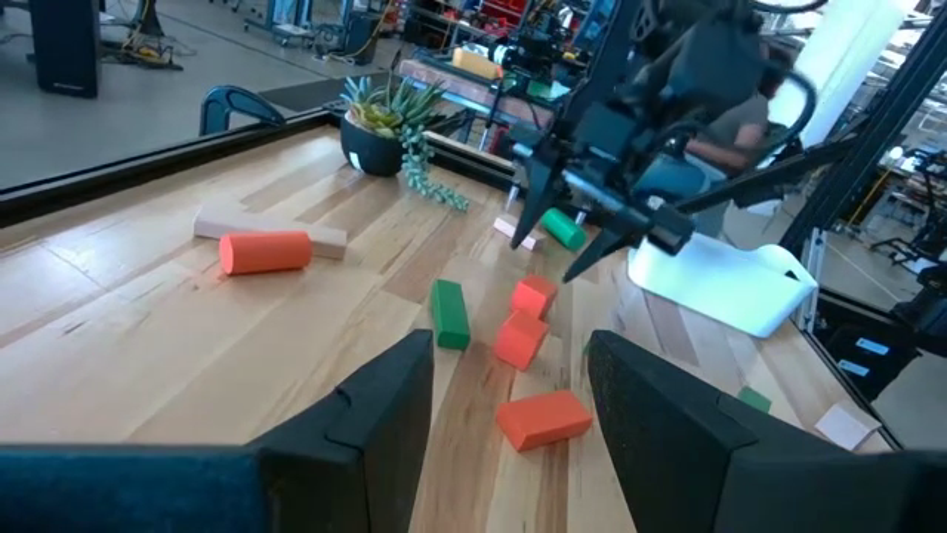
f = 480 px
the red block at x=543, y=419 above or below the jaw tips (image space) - below
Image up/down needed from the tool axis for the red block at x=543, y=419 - down
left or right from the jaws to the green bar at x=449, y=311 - left
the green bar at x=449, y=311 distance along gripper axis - 10 in
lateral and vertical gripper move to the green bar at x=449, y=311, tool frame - left by 1 in, then down by 4 in
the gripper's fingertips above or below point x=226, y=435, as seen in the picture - above
